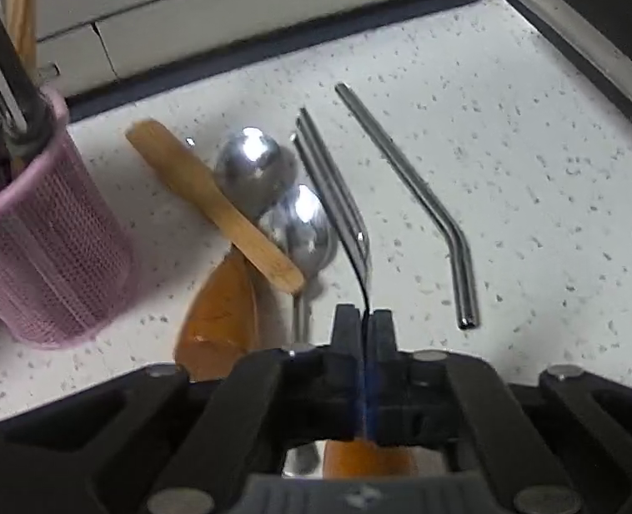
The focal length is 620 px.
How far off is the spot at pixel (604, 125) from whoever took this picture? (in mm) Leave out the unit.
320
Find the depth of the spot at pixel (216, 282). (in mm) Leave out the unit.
266
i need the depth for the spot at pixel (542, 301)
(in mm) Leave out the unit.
262
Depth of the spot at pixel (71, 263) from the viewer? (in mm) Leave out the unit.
258
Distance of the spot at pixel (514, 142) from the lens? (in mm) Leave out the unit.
323
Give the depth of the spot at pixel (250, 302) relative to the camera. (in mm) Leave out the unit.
265
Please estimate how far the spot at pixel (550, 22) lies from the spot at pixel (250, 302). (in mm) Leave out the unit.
213
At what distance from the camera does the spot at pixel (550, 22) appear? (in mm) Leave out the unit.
302
